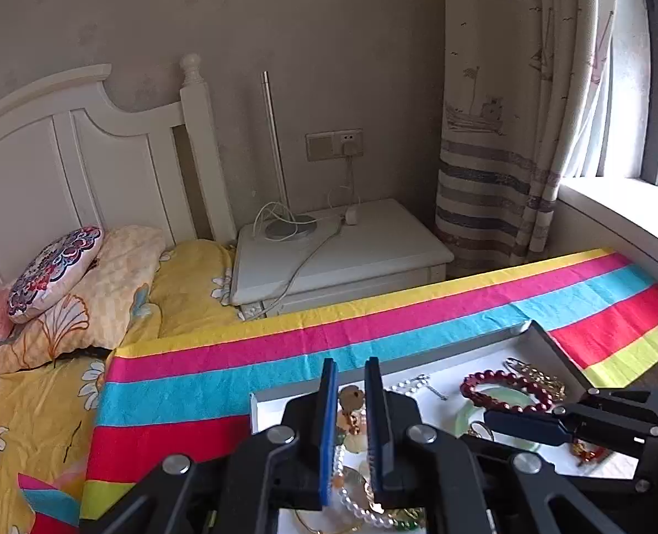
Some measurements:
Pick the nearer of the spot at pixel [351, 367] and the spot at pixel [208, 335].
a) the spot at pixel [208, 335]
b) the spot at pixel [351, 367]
b
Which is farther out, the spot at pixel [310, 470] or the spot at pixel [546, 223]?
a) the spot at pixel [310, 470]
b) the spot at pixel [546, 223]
b
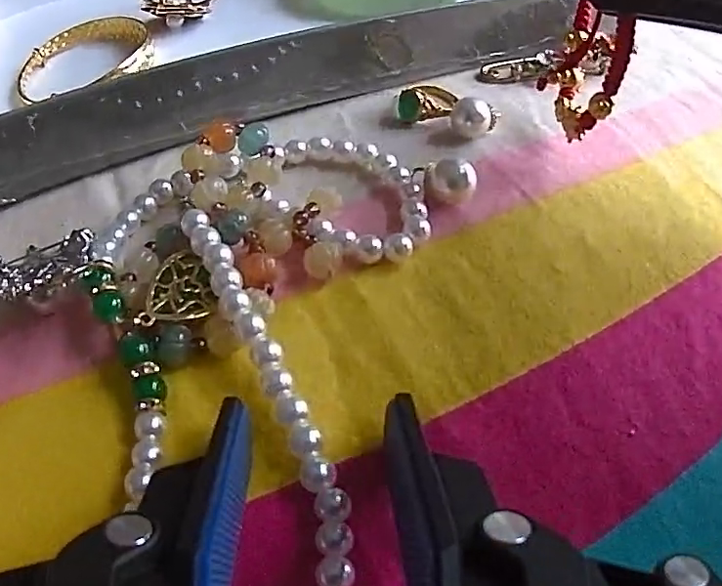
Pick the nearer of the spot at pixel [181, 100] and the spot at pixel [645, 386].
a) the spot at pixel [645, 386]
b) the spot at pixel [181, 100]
a
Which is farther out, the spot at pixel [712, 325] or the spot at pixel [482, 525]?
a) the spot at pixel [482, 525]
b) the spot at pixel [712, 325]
b
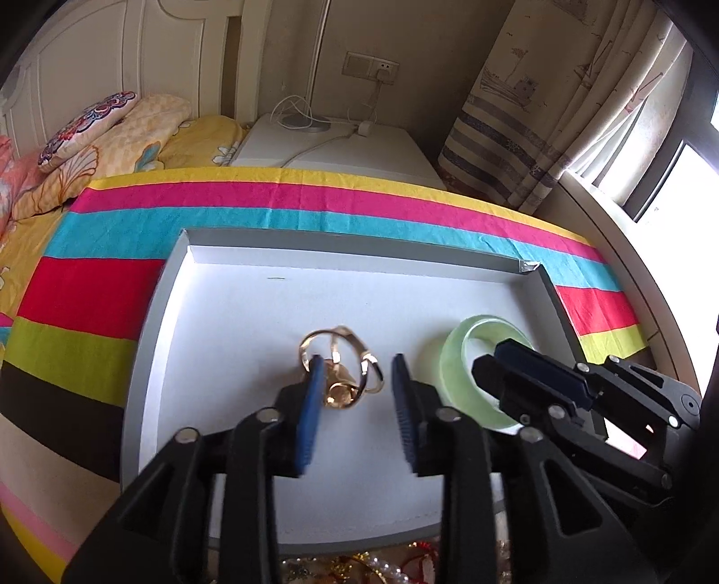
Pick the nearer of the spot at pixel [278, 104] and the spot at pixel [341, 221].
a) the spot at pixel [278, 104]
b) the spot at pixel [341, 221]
b
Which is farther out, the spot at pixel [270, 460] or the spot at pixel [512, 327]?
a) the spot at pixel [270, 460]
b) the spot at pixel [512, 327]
b
